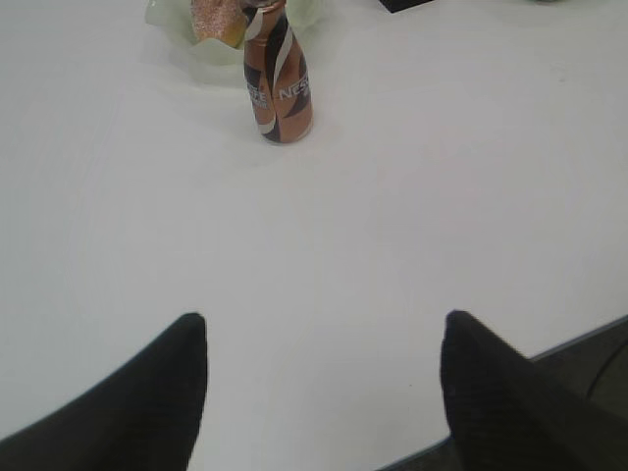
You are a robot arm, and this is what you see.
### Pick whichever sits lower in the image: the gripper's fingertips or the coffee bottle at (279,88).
The gripper's fingertips

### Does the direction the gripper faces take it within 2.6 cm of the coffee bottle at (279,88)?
Nope

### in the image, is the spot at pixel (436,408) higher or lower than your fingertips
Lower

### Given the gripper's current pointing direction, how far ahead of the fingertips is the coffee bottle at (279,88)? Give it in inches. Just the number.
13

